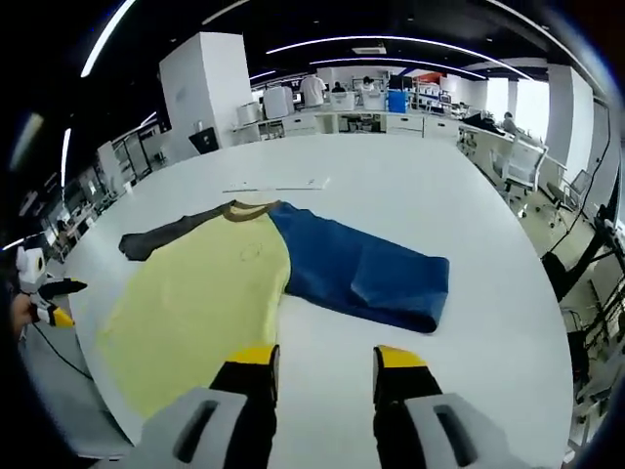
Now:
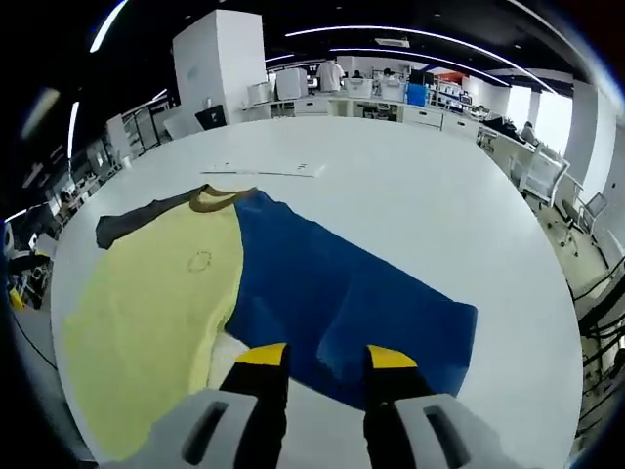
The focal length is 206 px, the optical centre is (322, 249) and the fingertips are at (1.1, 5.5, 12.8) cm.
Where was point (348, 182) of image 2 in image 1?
[350, 190]
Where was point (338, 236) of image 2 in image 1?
[351, 228]
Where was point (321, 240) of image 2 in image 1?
[340, 231]
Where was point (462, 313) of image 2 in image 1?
[437, 263]
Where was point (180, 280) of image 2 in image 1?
[234, 269]
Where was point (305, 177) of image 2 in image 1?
[316, 190]
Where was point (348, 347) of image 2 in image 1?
[372, 294]
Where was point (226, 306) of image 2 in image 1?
[283, 275]
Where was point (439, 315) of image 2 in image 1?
[423, 267]
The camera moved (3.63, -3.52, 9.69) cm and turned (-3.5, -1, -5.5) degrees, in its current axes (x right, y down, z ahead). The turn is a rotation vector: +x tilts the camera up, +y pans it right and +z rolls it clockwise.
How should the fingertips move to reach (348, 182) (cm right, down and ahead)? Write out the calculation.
Match in image 1: (350, 190)
Lens distortion: too large to triangulate
Depth by eye ≈ 30.7 cm
Right of the camera ≈ 4.0 cm
Down from the camera ≈ -10.6 cm
Offset = (right, down, depth) - fingertips = (4.0, -10.6, 30.7) - (1.1, 5.5, 12.8) = (2.9, -16.1, 17.9) cm
Between the fingers? no
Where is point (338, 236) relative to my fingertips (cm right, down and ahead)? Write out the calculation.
Match in image 1: (351, 228)
Lens distortion: small
Without the rotation = (351, 228) rotated by (3.5, 1, 5.5) degrees = (357, 218)
Disparity in x = 357 - 338 = 19 px
Pixels from centre = 357 - 322 = 35 px
Depth = (focal length · move right - pixels from centre · move ahead) / disparity = (206 · 3.63 - 35 · 9.69) / 19 = (747.78 - 339.15) / 19 = 408.63 / 19 = 21.5 cm
Right of the camera = (x - centre x) · depth / focal length = (338 - 322) · 21.5 / 206 = 1.7 cm
Down from the camera = (y - centre y) · depth / focal length = (236 - 249) · 21.5 / 206 = -1.4 cm
Offset = (right, down, depth) - fingertips = (1.7, -1.4, 21.5) - (1.1, 5.5, 12.8) = (0.6, -6.9, 8.7) cm
Between the fingers? no
